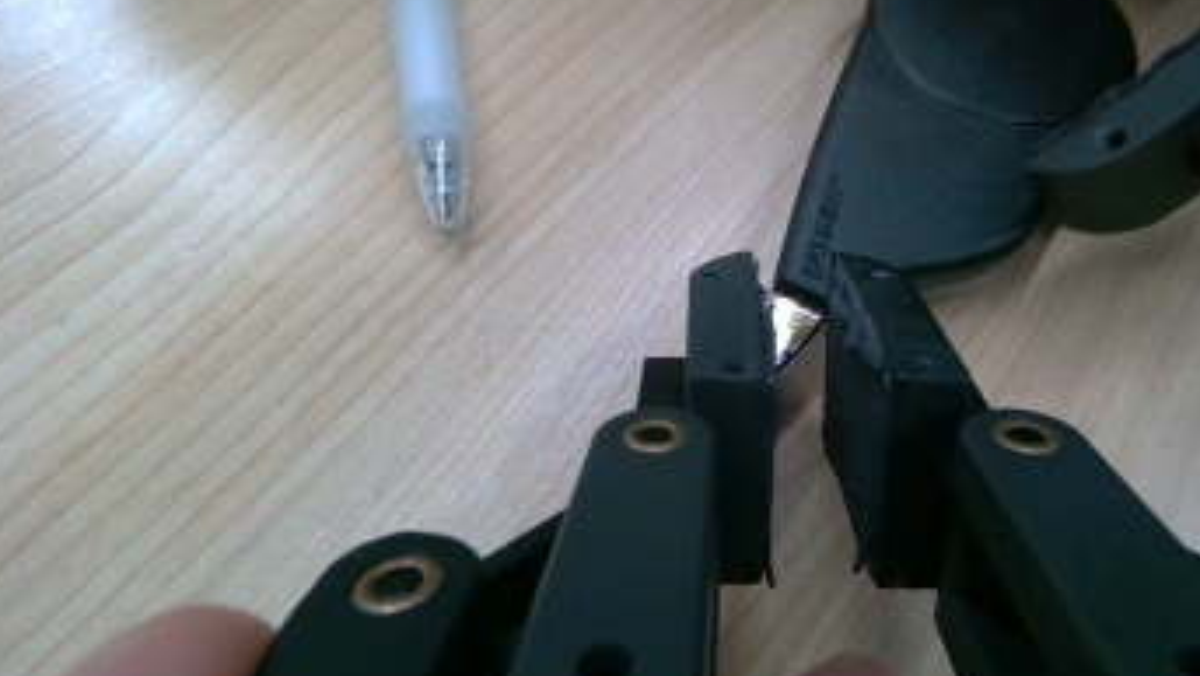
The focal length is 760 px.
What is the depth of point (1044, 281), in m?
0.126
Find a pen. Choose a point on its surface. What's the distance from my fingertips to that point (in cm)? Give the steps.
Where the fingertips would meet: pixel (786, 351), depth ≈ 11.2 cm
Pen: pixel (425, 36), depth ≈ 13.4 cm
Ahead = object depth - fingertip depth = 13.4 - 11.2 = 2.2 cm
Right of the fingertips ≈ -6.2 cm
Down from the fingertips ≈ -5.5 cm
Total distance = √(ahead² + right² + down²) = √(2.2² + (-6.2)² + (-5.5)²) = 8.6 cm
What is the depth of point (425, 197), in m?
0.122
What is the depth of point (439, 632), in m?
0.054
